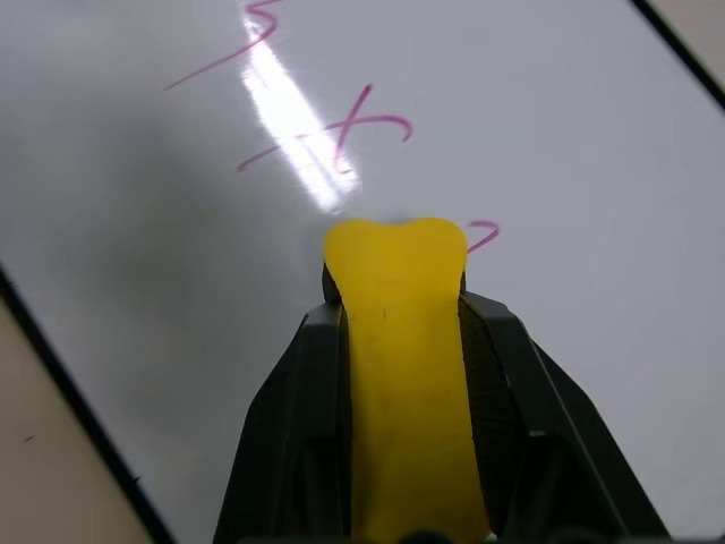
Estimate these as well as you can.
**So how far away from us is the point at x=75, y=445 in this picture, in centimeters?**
12 centimeters or so.

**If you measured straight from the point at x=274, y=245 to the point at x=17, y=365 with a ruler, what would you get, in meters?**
Approximately 0.08 meters.

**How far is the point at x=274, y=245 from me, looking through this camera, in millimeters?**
I'd say 130 millimeters.

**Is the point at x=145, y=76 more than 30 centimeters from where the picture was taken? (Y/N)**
N

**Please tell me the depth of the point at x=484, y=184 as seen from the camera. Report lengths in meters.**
The depth is 0.14 meters.

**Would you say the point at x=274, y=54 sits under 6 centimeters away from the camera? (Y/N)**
N

